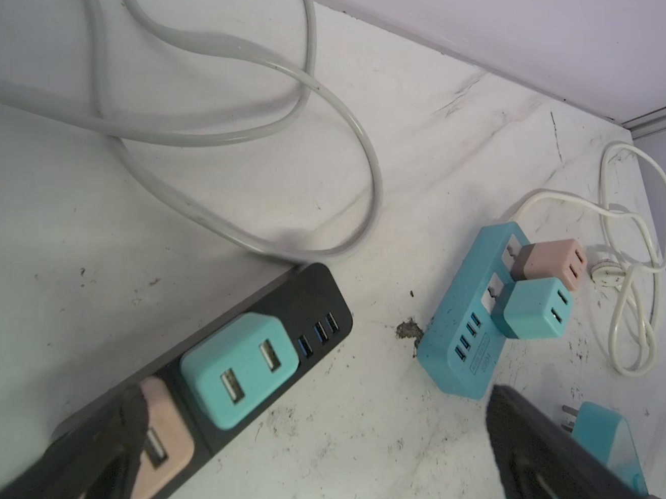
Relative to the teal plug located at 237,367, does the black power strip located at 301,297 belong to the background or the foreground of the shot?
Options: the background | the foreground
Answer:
the background
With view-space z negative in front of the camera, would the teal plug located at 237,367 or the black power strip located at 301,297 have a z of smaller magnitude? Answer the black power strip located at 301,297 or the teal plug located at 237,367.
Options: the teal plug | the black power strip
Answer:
the teal plug
